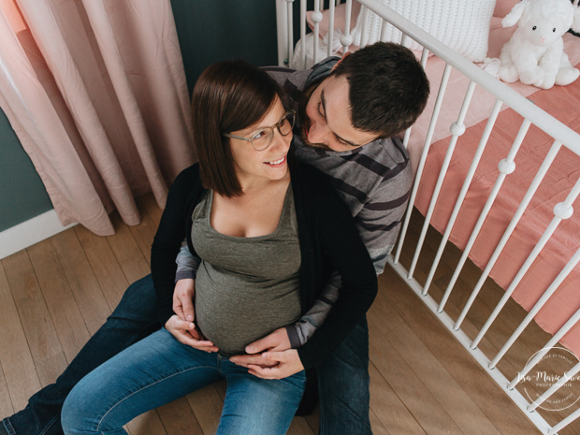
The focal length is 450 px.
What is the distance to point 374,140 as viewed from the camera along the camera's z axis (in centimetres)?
101

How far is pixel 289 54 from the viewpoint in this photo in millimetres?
1558

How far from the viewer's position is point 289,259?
1066 mm

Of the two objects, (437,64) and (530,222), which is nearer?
(530,222)

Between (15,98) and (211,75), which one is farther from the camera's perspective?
(15,98)

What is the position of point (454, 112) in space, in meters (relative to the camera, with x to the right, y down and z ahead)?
(0.47, -0.30, 1.27)

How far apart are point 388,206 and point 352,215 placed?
0.30 ft

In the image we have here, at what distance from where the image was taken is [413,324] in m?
1.55

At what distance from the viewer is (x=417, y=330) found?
1.54 m

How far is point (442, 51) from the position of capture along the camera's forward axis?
0.93 meters

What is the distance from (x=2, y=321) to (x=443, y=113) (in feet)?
5.41

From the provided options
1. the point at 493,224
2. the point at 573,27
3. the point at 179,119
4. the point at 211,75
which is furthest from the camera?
the point at 179,119

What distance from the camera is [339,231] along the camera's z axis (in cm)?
106

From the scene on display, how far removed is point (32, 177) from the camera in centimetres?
165

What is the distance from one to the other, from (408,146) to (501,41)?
2.10 ft

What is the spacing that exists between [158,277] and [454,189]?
841mm

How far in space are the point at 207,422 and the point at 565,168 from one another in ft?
4.08

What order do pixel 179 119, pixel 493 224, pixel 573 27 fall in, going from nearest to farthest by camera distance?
pixel 493 224
pixel 573 27
pixel 179 119

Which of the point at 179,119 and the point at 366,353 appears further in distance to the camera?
the point at 179,119

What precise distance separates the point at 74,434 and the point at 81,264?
804 mm

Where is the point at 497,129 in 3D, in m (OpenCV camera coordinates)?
(0.58, -0.25, 1.25)

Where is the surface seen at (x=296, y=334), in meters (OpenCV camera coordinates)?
(0.02, 0.29, 1.11)

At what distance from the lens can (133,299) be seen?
54.4 inches
